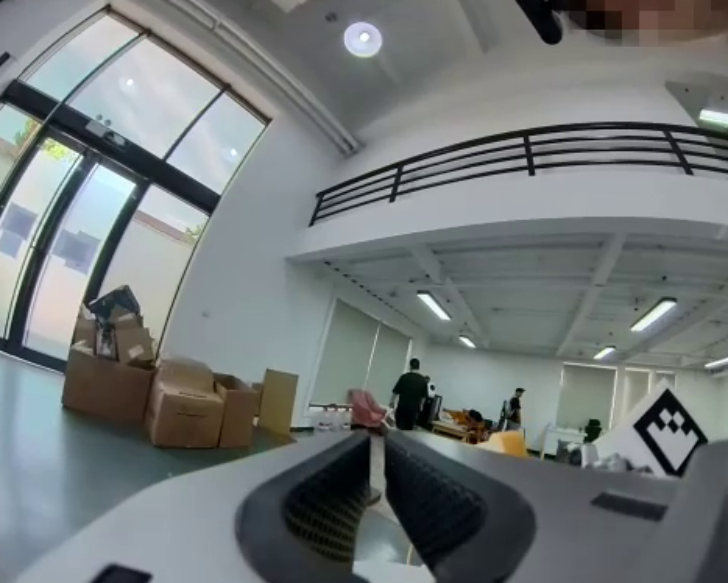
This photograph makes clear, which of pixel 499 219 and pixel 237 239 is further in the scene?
pixel 237 239

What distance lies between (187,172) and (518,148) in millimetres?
3960

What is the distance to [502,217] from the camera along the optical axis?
65.92 inches

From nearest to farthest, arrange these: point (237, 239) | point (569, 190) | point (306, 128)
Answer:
1. point (569, 190)
2. point (237, 239)
3. point (306, 128)

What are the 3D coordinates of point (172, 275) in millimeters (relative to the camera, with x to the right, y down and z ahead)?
(-2390, -256, 2500)

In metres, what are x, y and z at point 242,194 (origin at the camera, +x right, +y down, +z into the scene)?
(-1.701, -1.399, 3.042)

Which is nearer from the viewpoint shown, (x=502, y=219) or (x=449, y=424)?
(x=502, y=219)

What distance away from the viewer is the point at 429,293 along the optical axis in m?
3.325

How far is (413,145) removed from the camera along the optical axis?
3.213m

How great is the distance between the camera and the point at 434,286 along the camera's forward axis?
11.045 feet

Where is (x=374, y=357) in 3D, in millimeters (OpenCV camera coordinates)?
(254, 1552, 5348)

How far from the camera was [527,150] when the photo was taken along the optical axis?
187.1 centimetres

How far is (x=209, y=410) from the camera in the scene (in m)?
1.640

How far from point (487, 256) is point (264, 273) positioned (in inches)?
115.72

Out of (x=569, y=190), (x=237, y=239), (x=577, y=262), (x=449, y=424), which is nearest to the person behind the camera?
(x=569, y=190)

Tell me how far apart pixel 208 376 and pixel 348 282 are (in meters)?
3.006

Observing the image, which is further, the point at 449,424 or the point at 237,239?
the point at 449,424

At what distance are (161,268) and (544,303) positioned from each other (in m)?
5.299

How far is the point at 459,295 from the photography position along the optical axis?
362.9cm

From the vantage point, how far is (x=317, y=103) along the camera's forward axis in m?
3.316

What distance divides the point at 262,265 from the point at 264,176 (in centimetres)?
136.5

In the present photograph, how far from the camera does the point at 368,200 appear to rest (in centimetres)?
306.8

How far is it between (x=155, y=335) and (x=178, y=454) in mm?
1624
